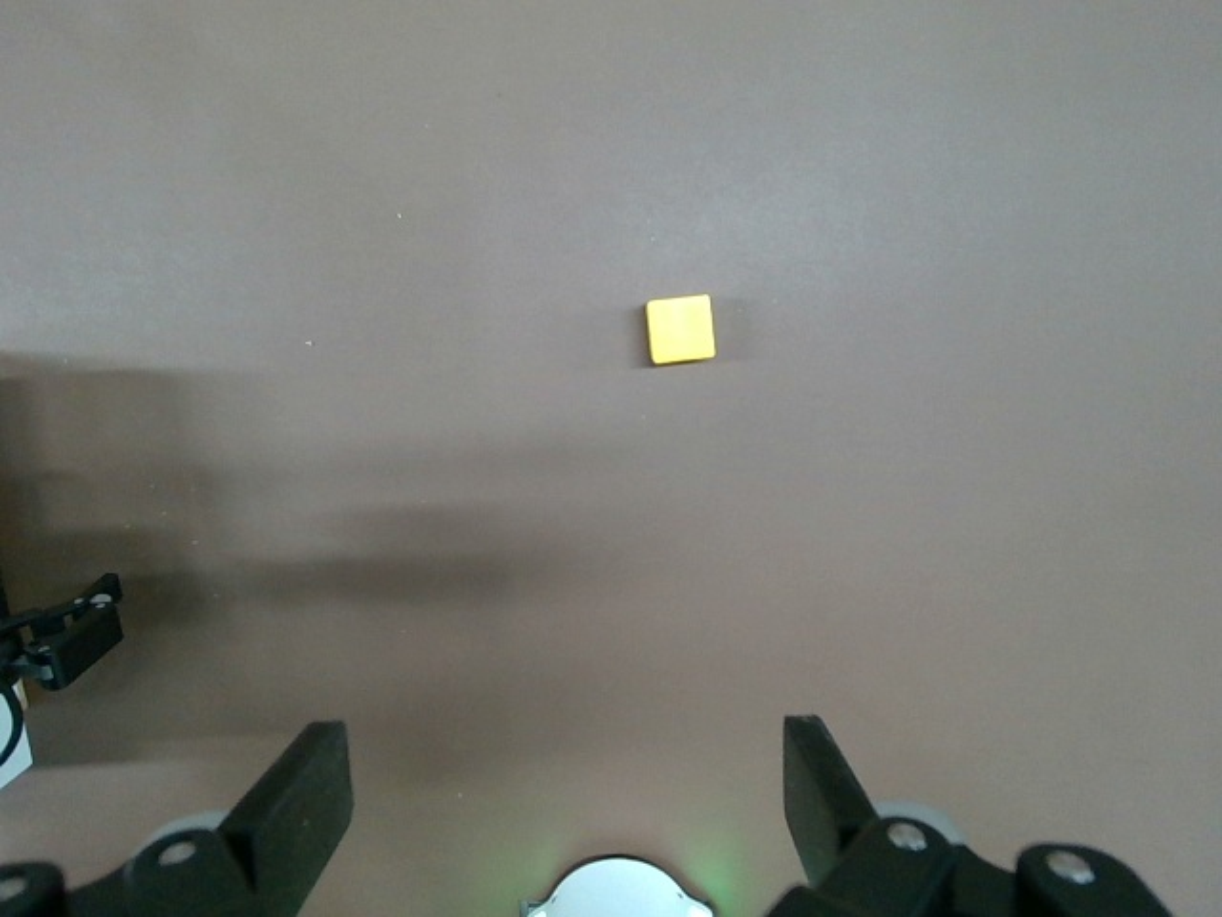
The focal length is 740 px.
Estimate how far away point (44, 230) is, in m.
0.634
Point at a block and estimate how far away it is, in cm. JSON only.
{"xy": [682, 331], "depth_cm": 59.8}
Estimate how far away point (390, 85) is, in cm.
60.6
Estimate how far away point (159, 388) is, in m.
0.658
